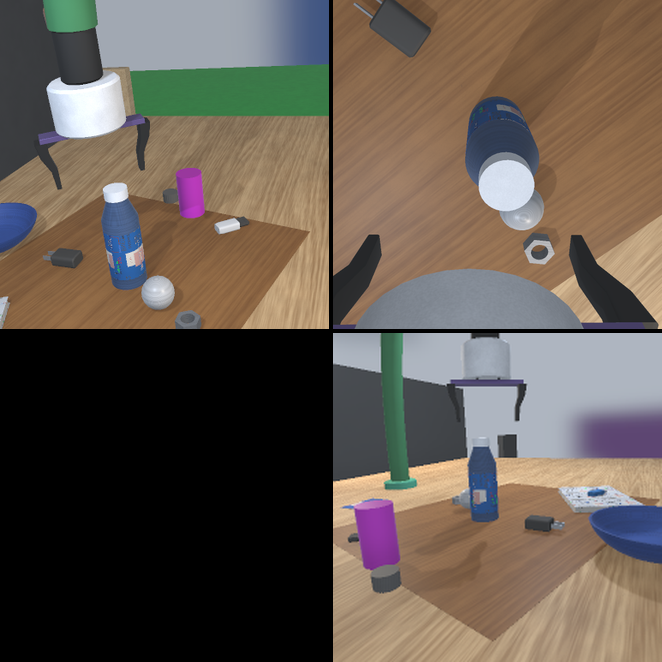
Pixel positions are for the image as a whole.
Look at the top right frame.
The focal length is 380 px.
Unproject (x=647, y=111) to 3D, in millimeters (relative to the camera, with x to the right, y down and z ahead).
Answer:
(131, -46, 335)

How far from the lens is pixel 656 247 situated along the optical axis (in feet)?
1.263

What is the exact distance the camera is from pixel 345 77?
0.314 metres

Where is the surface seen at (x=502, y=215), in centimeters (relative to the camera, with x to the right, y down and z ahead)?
(0.4, 4.4, 33.1)

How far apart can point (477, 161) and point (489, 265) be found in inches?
7.39

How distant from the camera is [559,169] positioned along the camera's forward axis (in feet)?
1.150

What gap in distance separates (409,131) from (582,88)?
0.153 metres

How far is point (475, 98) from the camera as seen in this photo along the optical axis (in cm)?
32.4

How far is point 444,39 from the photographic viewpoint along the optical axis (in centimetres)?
30.7

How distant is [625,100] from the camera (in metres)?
0.331

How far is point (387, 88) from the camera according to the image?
0.318m

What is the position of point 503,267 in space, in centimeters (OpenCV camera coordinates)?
(0.6, 10.4, 38.5)

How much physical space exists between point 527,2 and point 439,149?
141 mm

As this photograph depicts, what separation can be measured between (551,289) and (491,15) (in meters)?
0.271

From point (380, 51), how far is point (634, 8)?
205 millimetres

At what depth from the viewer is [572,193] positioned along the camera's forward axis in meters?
0.359

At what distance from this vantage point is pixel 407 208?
357 millimetres
